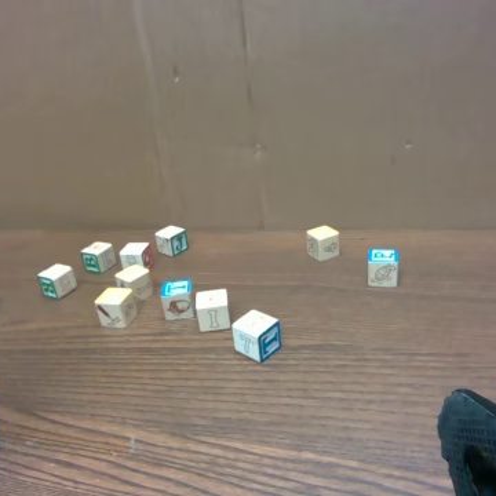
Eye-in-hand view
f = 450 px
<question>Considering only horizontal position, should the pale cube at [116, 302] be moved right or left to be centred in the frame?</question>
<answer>Right.</answer>
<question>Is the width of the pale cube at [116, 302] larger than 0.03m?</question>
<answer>Yep.</answer>
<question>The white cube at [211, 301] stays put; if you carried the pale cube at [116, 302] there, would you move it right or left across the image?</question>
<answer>Right.</answer>
